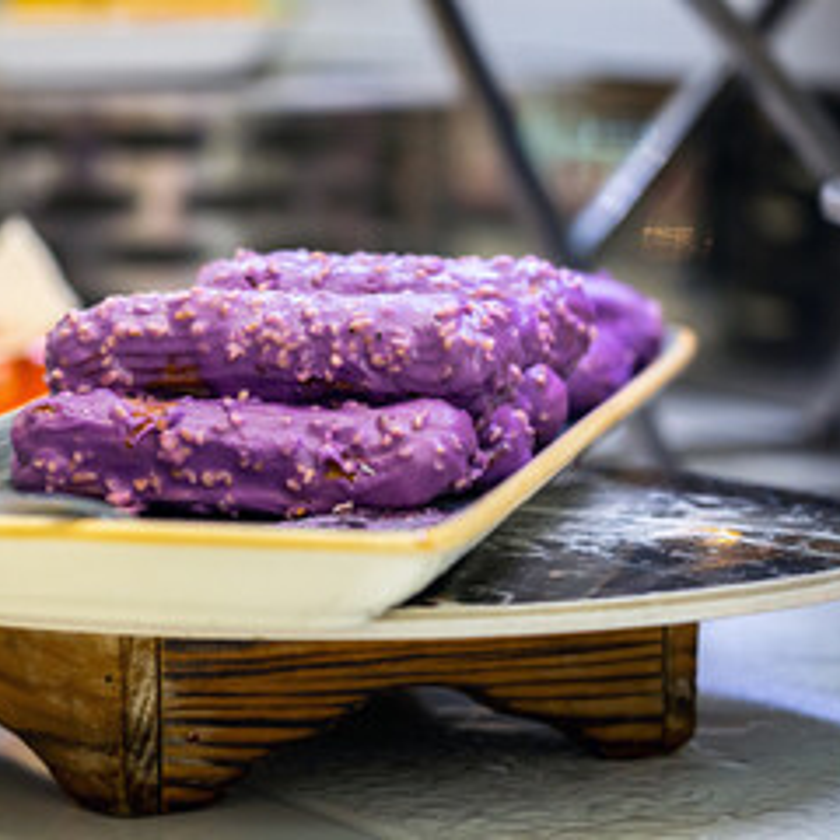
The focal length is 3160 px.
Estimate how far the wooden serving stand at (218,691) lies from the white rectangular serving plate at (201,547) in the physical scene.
Roughly 8.9 centimetres.

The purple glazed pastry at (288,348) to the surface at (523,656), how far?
Roughly 11.6 centimetres.

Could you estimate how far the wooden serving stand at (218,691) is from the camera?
Roughly 87.5 centimetres.

